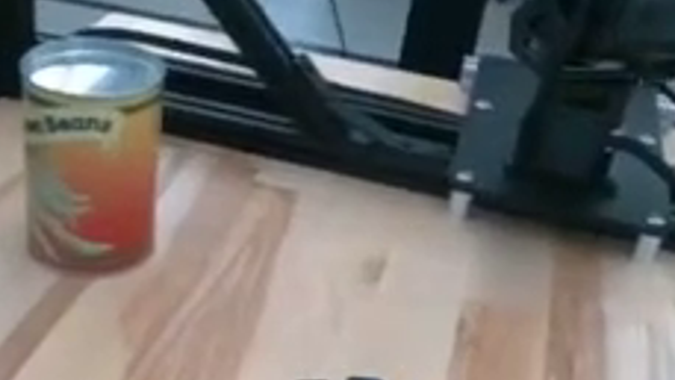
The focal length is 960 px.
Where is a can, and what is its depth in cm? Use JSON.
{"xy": [89, 78], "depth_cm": 44.4}
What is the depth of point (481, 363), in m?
0.454
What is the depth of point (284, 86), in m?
0.579
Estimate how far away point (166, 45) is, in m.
0.677
